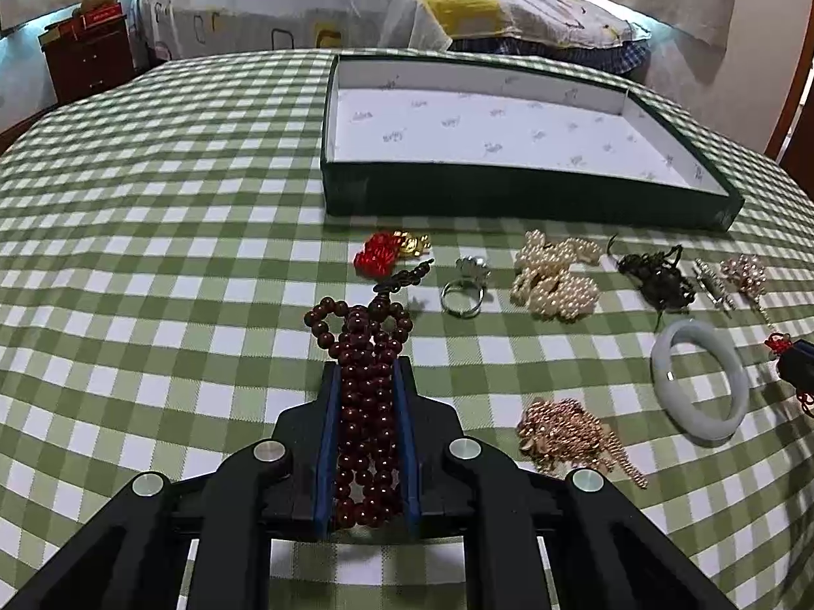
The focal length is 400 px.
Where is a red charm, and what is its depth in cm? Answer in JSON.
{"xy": [375, 262], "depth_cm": 18.8}
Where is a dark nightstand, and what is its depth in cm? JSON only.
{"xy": [88, 62], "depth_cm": 141.0}
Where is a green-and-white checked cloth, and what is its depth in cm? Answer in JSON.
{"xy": [99, 321], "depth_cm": 16.6}
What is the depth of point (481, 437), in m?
0.136
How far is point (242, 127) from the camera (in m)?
0.304
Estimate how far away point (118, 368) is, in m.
0.150
